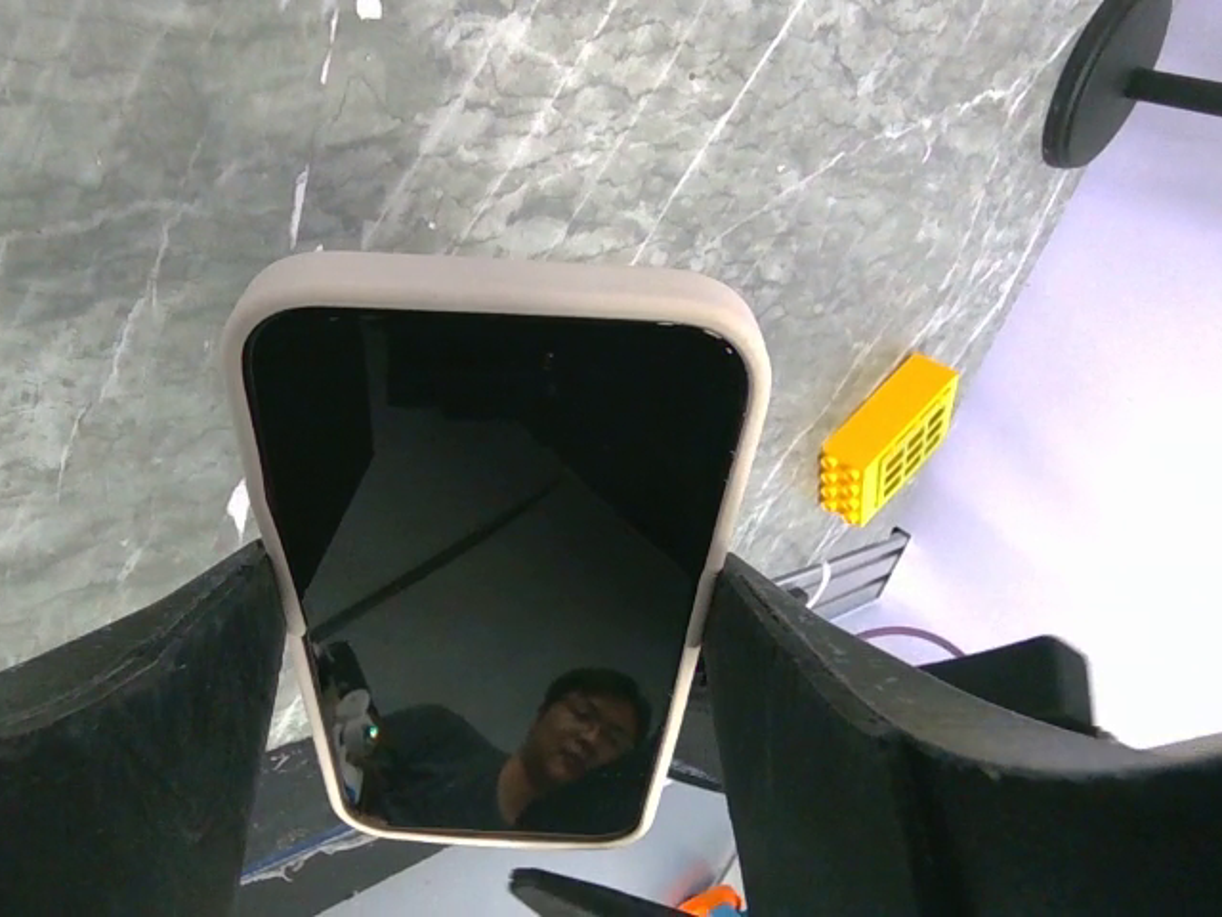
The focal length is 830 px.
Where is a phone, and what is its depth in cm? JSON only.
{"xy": [495, 409], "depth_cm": 11.8}
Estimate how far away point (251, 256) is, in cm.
21.2
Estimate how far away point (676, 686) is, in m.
0.154
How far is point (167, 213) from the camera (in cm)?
19.3
